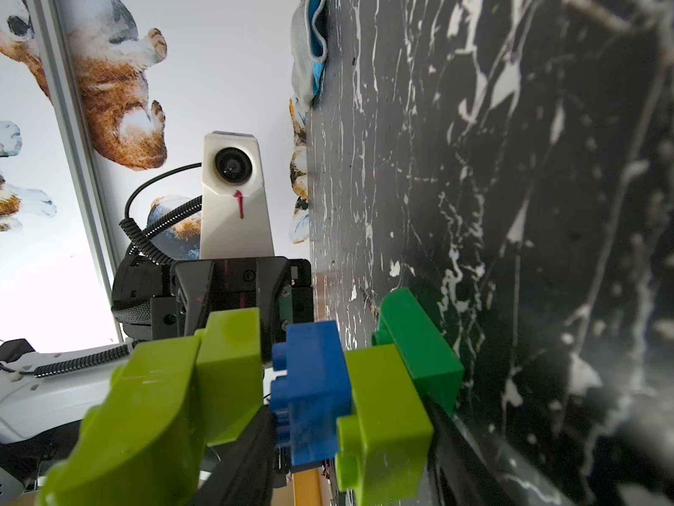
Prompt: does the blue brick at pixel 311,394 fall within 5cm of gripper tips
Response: Yes.

